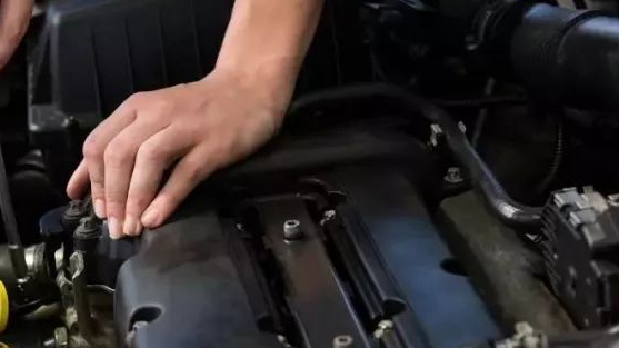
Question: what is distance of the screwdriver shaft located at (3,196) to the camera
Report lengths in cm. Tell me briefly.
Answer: Depth: 152 cm.

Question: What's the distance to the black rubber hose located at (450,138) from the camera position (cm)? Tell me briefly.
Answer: Somewhere near 141 cm.

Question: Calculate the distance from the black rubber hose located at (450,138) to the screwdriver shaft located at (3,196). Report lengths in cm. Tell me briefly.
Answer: About 36 cm apart.

